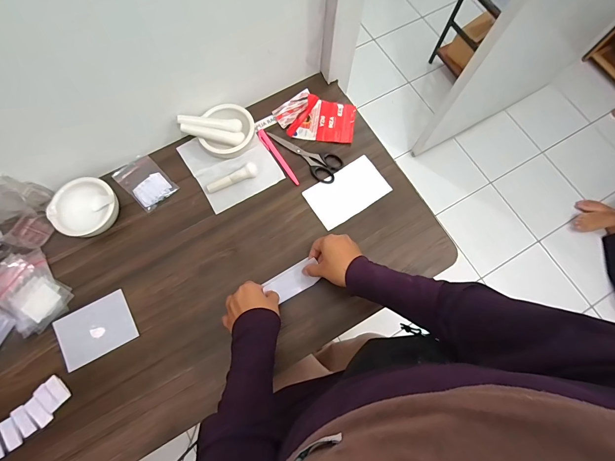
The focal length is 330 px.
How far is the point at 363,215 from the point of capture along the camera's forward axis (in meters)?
0.568

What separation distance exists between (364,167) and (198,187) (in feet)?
0.989

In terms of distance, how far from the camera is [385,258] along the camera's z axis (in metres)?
0.546

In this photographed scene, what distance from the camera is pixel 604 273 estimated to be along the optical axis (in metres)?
1.305

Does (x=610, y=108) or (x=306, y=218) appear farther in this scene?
(x=610, y=108)

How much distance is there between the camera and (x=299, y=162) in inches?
23.40

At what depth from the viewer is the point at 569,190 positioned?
4.632 feet

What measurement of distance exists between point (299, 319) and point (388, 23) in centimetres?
205.3

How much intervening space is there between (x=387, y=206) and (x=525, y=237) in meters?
1.132

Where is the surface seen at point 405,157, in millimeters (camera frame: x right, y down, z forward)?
(439, -327, 1460)

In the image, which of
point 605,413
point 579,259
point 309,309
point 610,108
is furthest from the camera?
point 610,108

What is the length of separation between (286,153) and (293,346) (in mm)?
336

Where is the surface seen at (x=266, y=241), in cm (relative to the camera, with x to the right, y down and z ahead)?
(-7.0, 1.9, 55.5)

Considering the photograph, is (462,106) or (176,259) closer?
(176,259)

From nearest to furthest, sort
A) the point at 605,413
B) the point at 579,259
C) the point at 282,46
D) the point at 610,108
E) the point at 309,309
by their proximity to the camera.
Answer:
the point at 605,413
the point at 309,309
the point at 282,46
the point at 579,259
the point at 610,108

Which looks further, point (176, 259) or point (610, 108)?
point (610, 108)

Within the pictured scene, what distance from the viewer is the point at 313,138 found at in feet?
2.017

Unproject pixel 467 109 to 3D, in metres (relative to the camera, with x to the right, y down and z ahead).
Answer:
(0.705, -0.531, 1.432)

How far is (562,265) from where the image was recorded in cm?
132.1

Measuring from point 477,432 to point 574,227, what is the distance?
1.561 m

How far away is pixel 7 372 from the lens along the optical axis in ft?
1.635

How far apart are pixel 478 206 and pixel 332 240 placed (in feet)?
3.977

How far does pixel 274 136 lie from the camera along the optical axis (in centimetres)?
60.8
